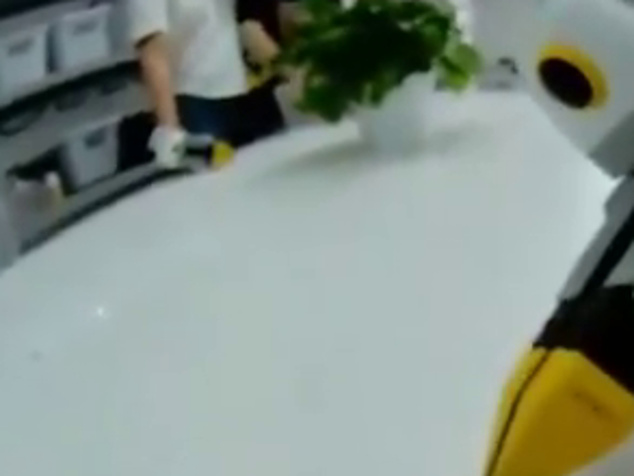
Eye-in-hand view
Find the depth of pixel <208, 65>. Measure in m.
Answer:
1.31 m
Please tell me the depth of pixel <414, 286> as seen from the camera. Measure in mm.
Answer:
314 mm
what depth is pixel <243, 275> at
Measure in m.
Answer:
0.41 m
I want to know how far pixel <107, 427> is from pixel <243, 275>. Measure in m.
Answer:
0.19 m
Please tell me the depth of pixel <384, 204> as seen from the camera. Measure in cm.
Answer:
50 cm
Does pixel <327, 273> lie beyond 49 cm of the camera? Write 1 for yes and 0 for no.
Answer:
0
